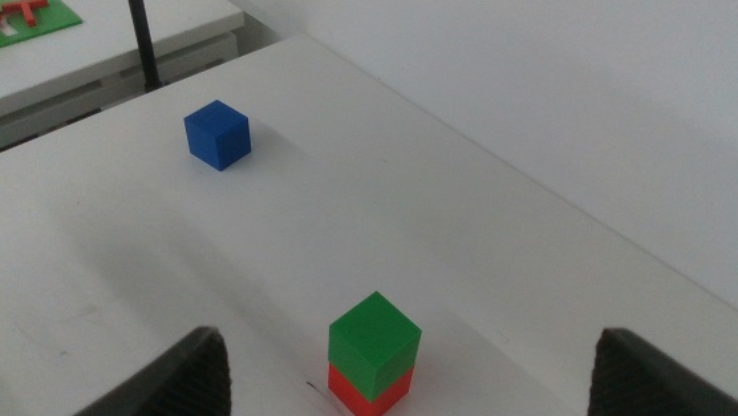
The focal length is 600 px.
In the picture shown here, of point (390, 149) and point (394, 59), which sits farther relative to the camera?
point (394, 59)

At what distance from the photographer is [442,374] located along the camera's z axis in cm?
53.0

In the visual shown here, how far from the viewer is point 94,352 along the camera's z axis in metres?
0.52

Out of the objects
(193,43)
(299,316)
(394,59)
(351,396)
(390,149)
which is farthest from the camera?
(193,43)

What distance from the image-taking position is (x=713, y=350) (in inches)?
22.57

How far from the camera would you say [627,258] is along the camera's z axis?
64.9cm

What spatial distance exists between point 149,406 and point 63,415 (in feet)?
1.52

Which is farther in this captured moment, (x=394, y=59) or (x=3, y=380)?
(x=394, y=59)

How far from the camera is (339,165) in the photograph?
717mm

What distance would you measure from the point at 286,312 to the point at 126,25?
55.9 centimetres

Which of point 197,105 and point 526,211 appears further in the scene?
point 197,105

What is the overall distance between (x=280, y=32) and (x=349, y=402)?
0.68 meters

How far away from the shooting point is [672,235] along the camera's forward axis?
0.63 metres

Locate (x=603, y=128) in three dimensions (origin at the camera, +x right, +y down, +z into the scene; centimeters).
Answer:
(24.8, -8.4, 63.7)

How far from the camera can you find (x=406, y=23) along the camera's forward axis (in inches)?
30.42

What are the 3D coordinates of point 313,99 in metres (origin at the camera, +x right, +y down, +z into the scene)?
(-0.074, -0.147, 0.810)

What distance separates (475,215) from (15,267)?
0.47 m

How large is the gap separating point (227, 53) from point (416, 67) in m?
0.37

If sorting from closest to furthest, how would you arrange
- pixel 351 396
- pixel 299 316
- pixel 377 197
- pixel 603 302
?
pixel 351 396 → pixel 299 316 → pixel 603 302 → pixel 377 197

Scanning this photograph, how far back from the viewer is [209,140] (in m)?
0.66

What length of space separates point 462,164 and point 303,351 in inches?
12.78

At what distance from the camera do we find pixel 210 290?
1.882 feet

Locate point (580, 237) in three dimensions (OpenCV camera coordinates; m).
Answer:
(0.235, 0.032, 0.667)
